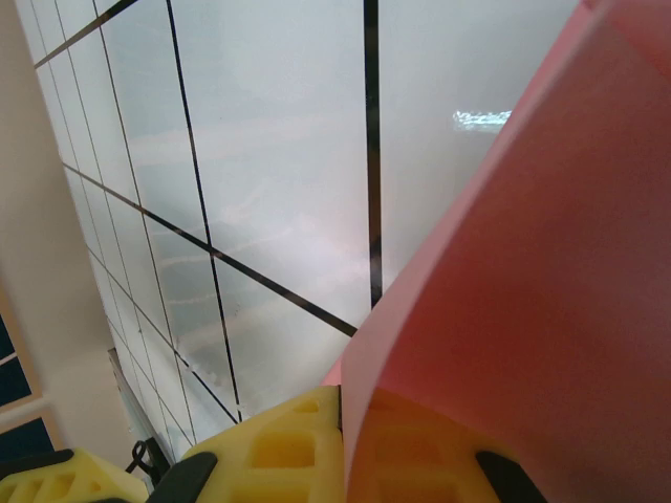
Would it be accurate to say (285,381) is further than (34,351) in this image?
No

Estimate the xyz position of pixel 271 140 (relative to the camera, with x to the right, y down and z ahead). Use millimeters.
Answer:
(-18, -32, 116)

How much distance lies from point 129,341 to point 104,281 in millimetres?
85

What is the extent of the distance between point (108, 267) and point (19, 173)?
0.238m

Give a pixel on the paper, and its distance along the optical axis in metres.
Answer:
(524, 314), 0.060 metres

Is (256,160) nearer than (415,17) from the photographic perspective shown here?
No

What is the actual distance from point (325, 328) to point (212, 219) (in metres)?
0.073

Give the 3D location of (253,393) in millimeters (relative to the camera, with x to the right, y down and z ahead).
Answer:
(-37, 62, 185)

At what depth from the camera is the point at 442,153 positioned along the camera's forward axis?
7.3 cm

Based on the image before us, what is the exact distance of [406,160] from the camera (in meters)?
0.080

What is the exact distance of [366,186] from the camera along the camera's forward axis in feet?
0.299

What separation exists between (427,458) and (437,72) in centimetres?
6.3

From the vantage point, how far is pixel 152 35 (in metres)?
0.161

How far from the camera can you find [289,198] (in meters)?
0.117

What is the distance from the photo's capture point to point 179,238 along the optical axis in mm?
206

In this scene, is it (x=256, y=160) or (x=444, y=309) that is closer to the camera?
(x=444, y=309)

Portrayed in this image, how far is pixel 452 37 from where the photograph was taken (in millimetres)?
66

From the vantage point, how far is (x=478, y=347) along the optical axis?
67mm
